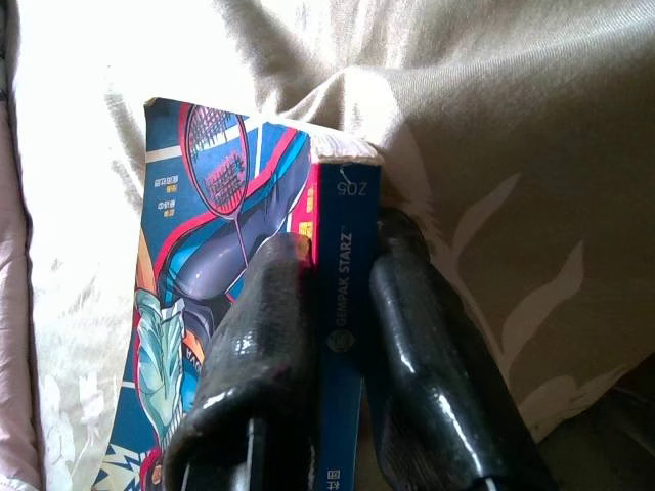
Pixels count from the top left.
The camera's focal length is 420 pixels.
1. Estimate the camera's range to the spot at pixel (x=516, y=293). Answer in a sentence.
The spot at pixel (x=516, y=293) appears at a camera distance of 110 millimetres.
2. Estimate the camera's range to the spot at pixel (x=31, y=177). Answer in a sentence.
The spot at pixel (x=31, y=177) appears at a camera distance of 537 millimetres.
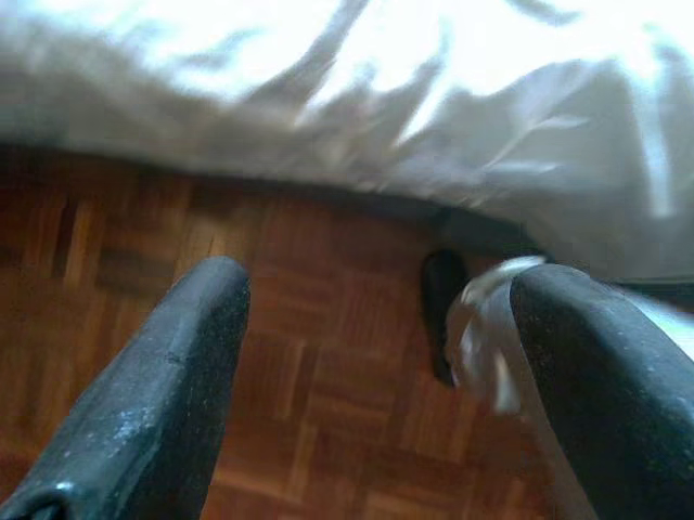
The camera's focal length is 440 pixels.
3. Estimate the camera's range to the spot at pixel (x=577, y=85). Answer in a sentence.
The spot at pixel (x=577, y=85) appears at a camera distance of 230 millimetres.
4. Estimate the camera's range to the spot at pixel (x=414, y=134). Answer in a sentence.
The spot at pixel (x=414, y=134) appears at a camera distance of 258 millimetres.
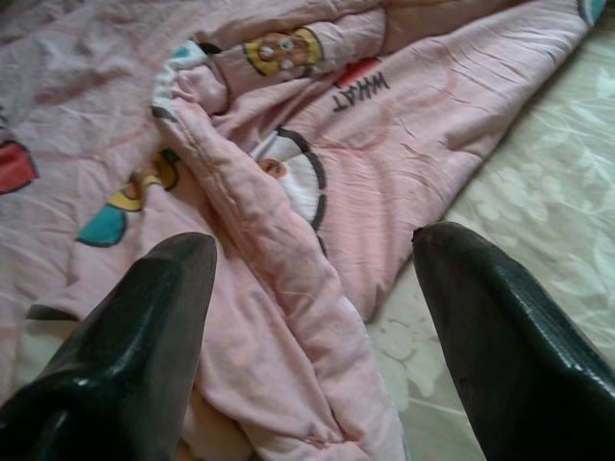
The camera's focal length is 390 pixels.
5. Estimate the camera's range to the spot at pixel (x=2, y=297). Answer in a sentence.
The spot at pixel (x=2, y=297) appears at a camera distance of 326 millimetres.
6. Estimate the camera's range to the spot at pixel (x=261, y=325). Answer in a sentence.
The spot at pixel (x=261, y=325) appears at a camera distance of 255 millimetres.
